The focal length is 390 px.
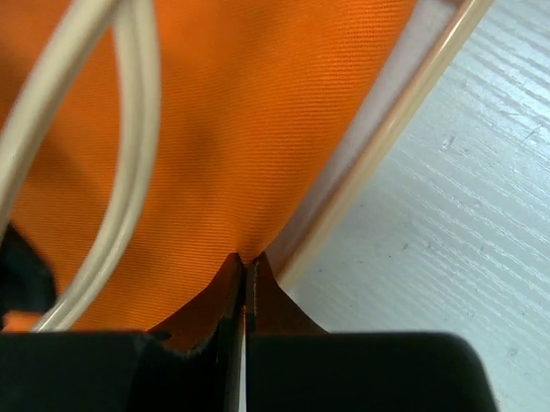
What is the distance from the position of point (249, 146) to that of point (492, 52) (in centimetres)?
8.4

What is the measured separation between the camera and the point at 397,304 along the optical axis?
0.472ft

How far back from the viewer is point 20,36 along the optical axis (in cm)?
18.1

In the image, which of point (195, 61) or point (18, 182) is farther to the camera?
point (195, 61)

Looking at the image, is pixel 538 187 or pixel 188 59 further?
pixel 188 59

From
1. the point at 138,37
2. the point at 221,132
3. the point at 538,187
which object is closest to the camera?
the point at 138,37

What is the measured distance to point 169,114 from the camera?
0.16 m

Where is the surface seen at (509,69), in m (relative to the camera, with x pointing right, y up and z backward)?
(0.073, 0.042, -0.123)

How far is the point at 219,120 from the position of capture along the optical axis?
0.490 feet

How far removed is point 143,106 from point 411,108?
89 mm

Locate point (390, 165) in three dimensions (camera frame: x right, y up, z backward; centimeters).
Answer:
(4.0, 1.4, -13.9)

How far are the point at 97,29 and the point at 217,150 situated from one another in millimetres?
77

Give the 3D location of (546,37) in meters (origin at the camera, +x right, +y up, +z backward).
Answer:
(0.081, 0.050, -0.118)

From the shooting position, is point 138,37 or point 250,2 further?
point 250,2

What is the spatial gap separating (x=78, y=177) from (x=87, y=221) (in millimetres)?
21

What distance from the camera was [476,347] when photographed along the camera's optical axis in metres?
0.14

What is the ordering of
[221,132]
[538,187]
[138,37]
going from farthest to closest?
[221,132] → [538,187] → [138,37]

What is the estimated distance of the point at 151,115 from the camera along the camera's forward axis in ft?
0.30

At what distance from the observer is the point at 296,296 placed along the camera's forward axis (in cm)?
15.7

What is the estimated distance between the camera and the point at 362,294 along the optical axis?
148mm

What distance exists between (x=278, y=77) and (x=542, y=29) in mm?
81

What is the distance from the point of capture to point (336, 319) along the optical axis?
0.501 ft

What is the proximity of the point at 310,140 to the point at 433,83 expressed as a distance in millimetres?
45
